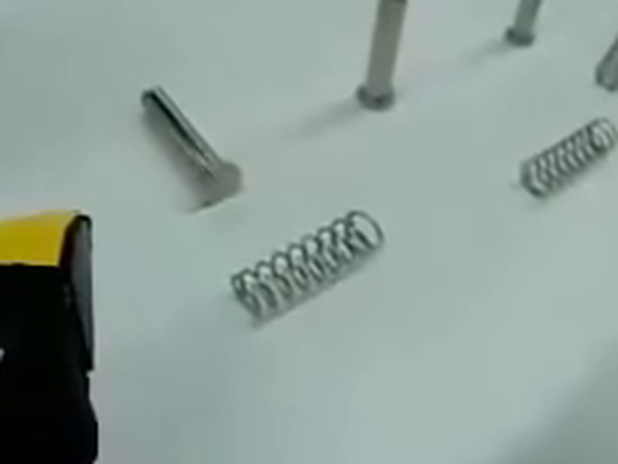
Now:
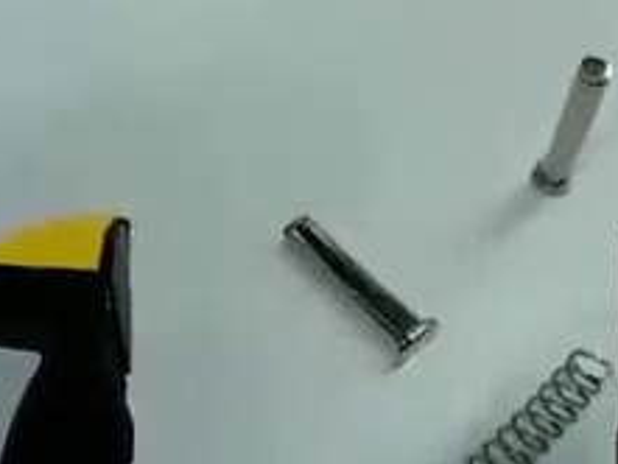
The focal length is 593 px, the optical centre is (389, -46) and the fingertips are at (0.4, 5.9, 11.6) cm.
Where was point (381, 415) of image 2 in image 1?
[182, 241]
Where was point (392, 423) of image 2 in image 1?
[189, 249]
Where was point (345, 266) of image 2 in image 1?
[181, 125]
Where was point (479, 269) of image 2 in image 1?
[295, 151]
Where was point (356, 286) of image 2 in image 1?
[185, 139]
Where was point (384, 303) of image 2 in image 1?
[203, 153]
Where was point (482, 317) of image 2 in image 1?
[285, 182]
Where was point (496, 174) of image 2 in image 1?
[332, 92]
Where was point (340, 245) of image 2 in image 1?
[180, 109]
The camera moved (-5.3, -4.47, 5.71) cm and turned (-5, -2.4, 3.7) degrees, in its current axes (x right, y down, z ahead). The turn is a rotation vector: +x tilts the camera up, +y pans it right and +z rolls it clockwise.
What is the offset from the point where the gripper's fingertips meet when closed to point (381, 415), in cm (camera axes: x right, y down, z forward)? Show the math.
Match in image 1: (182, 241)
Lens distortion: too large to triangulate
Depth by eye: about 13.0 cm
Right of the camera: about -0.2 cm
Down from the camera: about 13.0 cm
From the fingertips = (right, down, depth) - fingertips = (-0.2, 13.0, 13.0) - (0.4, 5.9, 11.6) = (-0.6, 7.1, 1.4) cm
Between the fingers? no
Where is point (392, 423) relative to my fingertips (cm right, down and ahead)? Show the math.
Match in image 1: (189, 249)
Lens distortion: too large to triangulate
Depth by eye: about 12.8 cm
Right of the camera: about 0.1 cm
Down from the camera: about 13.2 cm
From the fingertips = (right, down, depth) - fingertips = (0.1, 13.2, 12.8) - (0.4, 5.9, 11.6) = (-0.3, 7.3, 1.2) cm
Between the fingers? no
